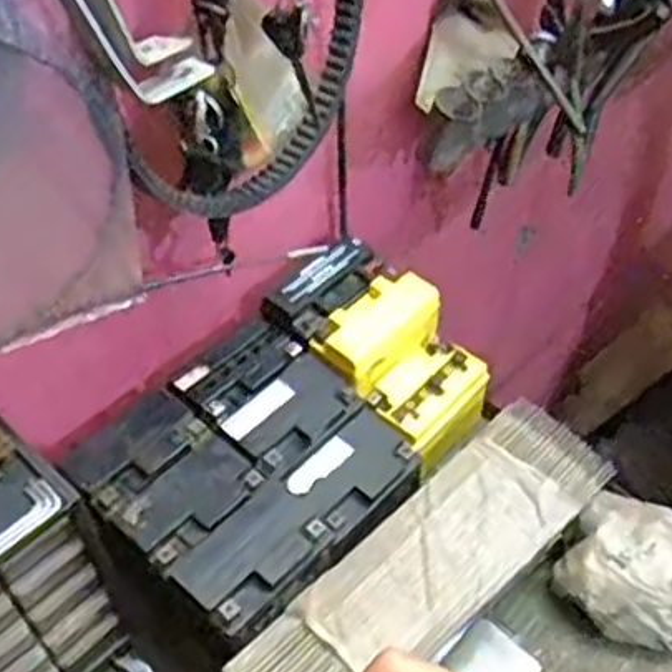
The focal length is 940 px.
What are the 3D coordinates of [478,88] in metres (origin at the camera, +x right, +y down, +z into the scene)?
(0.120, -0.205, 0.771)

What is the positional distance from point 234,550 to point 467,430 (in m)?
0.278

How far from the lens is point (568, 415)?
1.747m

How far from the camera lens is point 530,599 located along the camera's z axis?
77.0 centimetres

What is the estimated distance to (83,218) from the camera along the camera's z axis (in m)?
0.573

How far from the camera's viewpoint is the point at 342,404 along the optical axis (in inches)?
31.75

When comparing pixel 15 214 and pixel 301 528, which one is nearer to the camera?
pixel 15 214

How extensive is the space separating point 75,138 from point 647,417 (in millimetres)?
1378

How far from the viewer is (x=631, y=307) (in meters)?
1.546

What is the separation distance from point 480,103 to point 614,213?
868 mm

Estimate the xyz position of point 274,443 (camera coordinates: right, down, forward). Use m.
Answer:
(-0.049, 0.090, 0.785)

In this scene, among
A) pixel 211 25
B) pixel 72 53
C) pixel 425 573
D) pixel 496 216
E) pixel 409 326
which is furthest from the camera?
pixel 496 216

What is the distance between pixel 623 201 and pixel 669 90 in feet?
0.690

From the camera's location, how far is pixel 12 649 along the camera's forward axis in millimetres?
667

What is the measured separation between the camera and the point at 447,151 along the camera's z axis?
0.757 m

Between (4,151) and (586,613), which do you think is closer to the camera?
(4,151)

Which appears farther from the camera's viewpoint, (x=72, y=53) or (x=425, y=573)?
(x=425, y=573)

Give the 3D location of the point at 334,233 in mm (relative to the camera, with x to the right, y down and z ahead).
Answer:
(0, -96, 887)

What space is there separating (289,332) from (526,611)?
1.039 feet

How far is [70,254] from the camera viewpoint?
581mm

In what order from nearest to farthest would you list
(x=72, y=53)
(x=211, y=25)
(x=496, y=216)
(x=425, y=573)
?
(x=72, y=53) → (x=211, y=25) → (x=425, y=573) → (x=496, y=216)

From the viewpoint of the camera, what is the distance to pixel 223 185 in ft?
2.165

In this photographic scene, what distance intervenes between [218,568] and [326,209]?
0.345 metres
